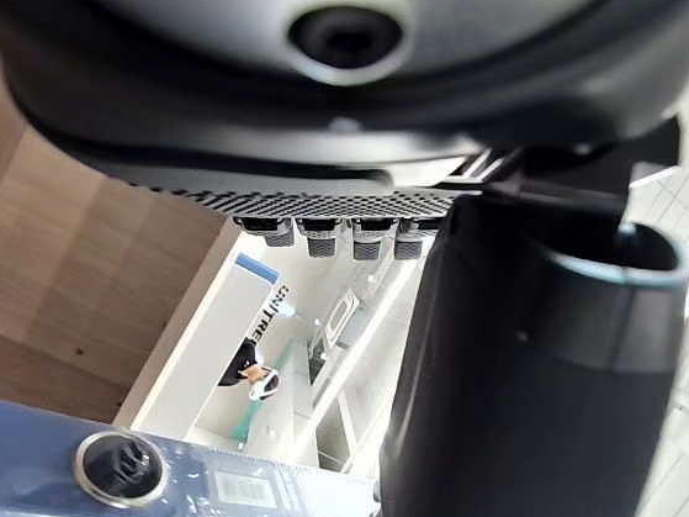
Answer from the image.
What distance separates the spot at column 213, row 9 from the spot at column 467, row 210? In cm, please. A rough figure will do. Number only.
4
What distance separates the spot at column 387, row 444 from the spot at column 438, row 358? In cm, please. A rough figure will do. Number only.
3
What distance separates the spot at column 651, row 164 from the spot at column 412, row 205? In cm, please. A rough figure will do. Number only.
5
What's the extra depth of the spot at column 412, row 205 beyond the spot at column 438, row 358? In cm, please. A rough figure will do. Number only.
3
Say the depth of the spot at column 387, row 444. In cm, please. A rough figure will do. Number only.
8
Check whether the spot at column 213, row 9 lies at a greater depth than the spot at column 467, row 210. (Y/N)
N
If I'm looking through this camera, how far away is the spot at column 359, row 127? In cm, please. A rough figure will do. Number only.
5
